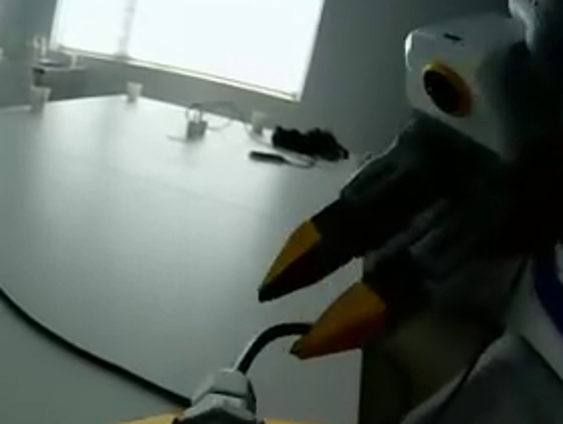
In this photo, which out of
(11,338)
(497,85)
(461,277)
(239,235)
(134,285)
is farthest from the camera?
(239,235)

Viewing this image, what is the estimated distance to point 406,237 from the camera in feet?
0.72

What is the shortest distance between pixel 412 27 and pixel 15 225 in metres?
2.15

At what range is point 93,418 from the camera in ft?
0.95

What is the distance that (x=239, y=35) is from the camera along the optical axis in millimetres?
2394

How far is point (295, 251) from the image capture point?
0.22m

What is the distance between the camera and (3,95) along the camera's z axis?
125.0 centimetres

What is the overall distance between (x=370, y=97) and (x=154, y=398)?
7.034 ft

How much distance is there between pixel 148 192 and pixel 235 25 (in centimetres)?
190.7

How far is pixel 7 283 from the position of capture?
40.8 cm

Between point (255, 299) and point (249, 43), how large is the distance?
84.89 inches

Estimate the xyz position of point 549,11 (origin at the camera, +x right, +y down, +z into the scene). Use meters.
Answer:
(0.118, -0.085, 0.143)

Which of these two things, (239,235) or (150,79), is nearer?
(239,235)

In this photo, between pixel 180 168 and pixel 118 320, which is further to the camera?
pixel 180 168

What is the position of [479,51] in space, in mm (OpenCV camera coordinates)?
(82, -65, 153)

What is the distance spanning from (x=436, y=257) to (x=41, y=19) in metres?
3.38

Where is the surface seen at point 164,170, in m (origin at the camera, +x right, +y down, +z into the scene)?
(-0.270, -0.098, 0.969)

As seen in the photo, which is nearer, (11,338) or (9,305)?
(11,338)

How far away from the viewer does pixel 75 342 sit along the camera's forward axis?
14.47 inches

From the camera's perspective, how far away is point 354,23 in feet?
7.08

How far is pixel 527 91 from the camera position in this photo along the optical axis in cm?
15.3

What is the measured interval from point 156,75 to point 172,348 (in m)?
2.42

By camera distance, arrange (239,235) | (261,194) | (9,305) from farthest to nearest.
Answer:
(261,194) > (239,235) > (9,305)
